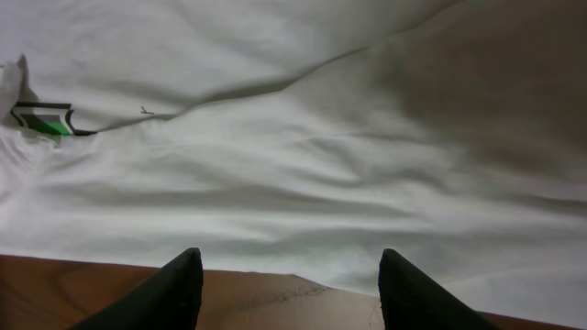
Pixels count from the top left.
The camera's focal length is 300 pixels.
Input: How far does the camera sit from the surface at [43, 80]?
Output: approximately 9.8 inches
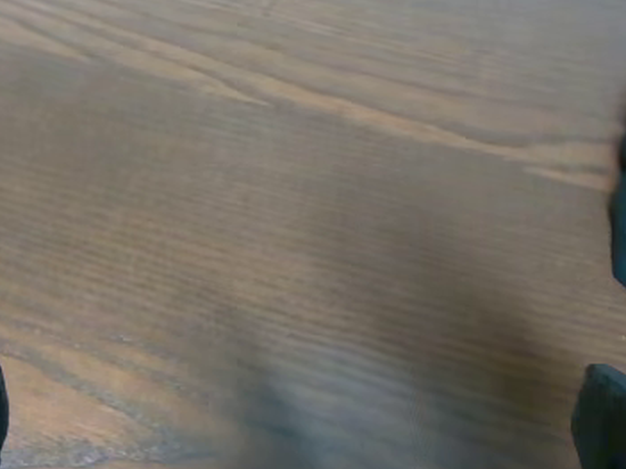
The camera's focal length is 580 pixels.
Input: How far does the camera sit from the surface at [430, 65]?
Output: approximately 13.9 inches
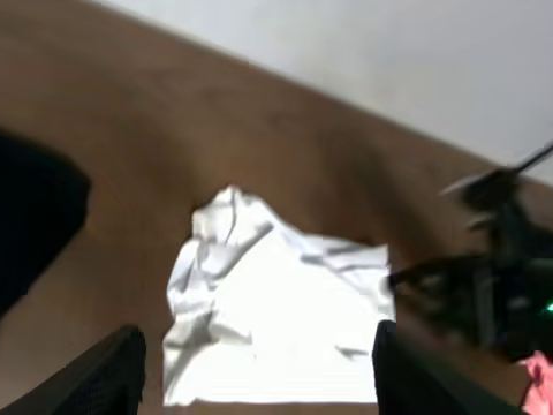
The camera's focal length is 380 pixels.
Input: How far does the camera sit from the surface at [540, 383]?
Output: approximately 25.8 inches
